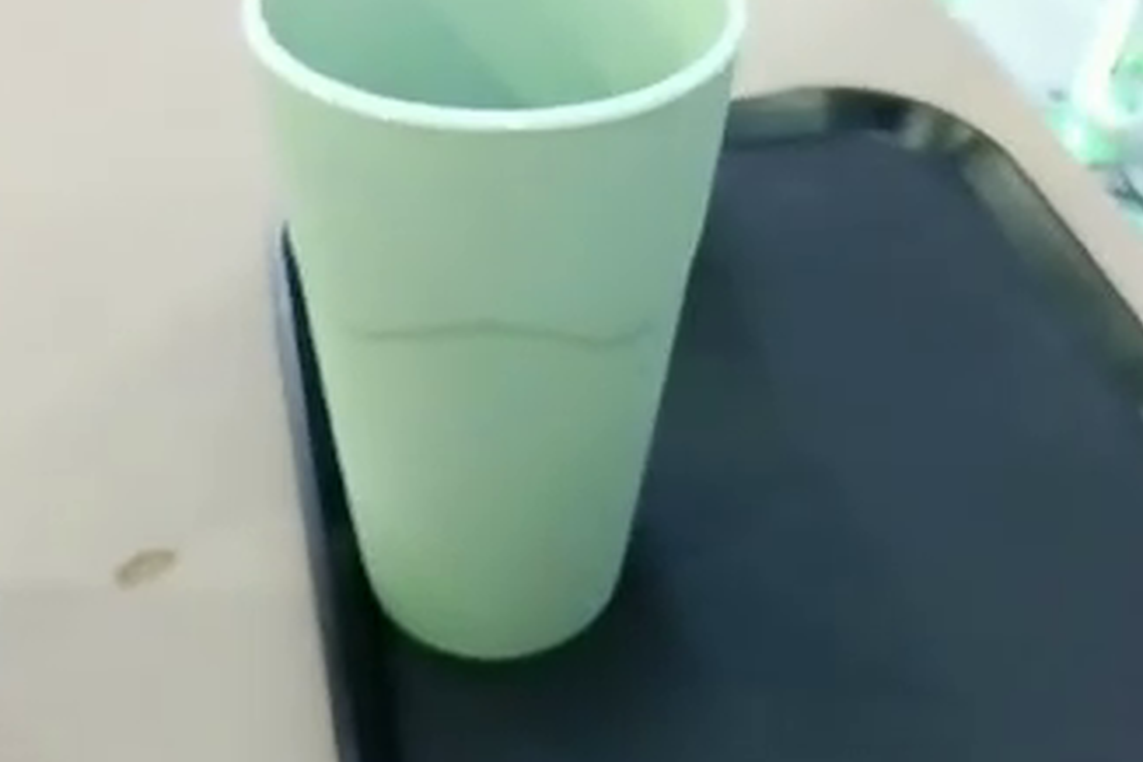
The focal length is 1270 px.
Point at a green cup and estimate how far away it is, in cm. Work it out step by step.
Position in the image: (494, 61)
Endpoints: (304, 310), (701, 225)
Size in pixels = √((701 - 304)² + (310 - 225)²) = 406 px
Physical size ≈ 7.5 cm
Distance = focal length × physical size / size in pixels = 1270 × 7.5 / 406 = 23.5 cm
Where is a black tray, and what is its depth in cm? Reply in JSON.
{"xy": [952, 550], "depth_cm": 32.4}
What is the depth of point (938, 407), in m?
0.359
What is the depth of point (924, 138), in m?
0.443
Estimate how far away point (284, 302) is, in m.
0.382
